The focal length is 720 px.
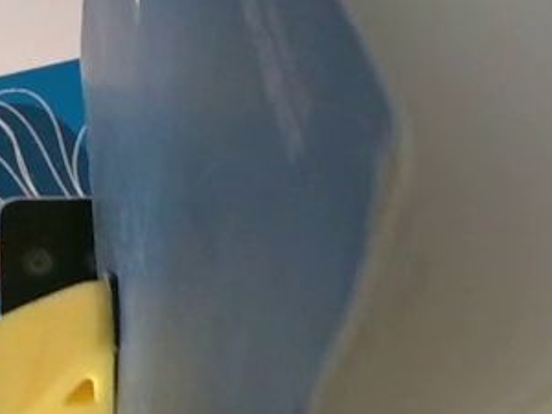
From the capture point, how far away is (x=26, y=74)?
68.1 centimetres

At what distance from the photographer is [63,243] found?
231mm

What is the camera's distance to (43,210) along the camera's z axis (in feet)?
0.767

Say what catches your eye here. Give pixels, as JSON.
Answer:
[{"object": "blue cover", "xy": [245, 159]}]

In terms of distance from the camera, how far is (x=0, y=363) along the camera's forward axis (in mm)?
141

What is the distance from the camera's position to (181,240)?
0.099m

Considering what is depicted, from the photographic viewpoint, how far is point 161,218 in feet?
0.355
